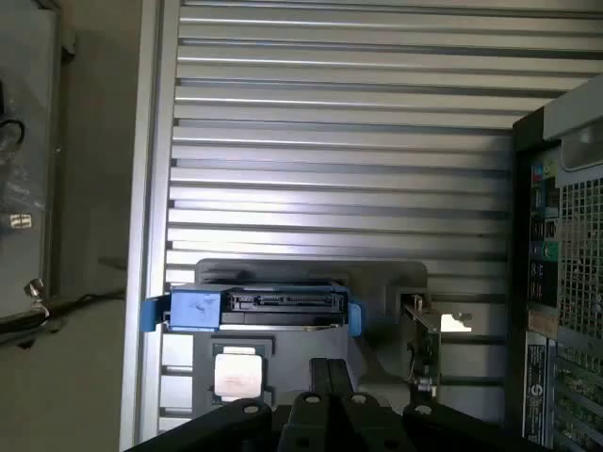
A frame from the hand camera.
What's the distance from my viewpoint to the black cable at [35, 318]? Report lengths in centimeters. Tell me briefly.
41.6cm.
